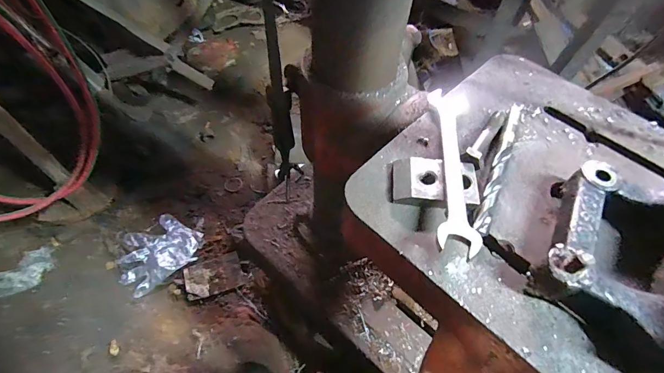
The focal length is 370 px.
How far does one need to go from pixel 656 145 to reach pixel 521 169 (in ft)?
0.500

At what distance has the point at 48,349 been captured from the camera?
0.840 metres

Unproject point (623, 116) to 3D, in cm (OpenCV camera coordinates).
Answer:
(30.5, -7.4, 39.7)

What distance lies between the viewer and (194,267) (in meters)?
0.961

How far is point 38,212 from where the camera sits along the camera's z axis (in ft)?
3.230

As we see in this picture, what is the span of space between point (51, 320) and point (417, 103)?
1.005 meters

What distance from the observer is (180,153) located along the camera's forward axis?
1.183 meters

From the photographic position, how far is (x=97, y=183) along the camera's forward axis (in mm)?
1048

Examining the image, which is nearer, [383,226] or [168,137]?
[383,226]

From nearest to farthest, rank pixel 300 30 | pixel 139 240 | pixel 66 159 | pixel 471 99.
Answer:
pixel 471 99 → pixel 139 240 → pixel 66 159 → pixel 300 30

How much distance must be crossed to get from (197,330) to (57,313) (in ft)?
1.150

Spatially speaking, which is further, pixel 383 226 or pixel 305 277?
pixel 305 277

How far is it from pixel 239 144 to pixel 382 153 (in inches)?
37.46

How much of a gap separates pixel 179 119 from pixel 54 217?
47.0 centimetres

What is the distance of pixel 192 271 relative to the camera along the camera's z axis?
95.3cm

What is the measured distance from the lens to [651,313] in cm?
24.7

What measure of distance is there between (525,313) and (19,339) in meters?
1.130

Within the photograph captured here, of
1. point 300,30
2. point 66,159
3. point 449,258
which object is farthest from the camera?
point 300,30

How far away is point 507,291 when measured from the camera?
0.289 meters

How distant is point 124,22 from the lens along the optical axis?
3.235ft

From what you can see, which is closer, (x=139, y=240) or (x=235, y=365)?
(x=235, y=365)

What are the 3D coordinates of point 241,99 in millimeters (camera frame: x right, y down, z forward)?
(-325, -311, 1300)

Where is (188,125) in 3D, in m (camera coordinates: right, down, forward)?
(-0.489, -0.209, 1.234)
